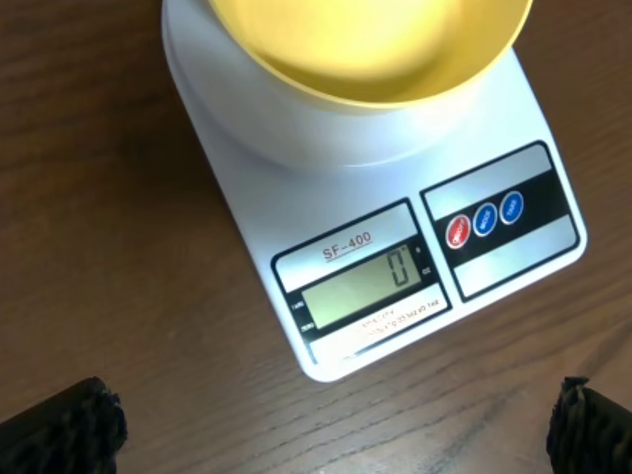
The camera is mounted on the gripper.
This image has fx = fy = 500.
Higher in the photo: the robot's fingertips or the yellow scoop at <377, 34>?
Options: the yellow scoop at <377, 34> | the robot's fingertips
the yellow scoop at <377, 34>
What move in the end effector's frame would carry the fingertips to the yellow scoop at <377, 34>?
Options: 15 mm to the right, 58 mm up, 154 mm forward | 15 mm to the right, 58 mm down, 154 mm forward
15 mm to the right, 58 mm up, 154 mm forward
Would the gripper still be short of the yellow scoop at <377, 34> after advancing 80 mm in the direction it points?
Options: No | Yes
Yes
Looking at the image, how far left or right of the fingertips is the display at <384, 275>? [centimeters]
1.9 cm to the right.
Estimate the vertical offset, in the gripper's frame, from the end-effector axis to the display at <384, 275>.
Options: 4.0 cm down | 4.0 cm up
4.0 cm down
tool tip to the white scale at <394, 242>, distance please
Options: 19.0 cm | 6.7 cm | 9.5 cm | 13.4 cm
13.4 cm
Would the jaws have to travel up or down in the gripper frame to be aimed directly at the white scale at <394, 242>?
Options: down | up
down
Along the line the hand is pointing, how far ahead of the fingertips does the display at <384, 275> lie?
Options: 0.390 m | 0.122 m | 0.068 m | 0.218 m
0.122 m
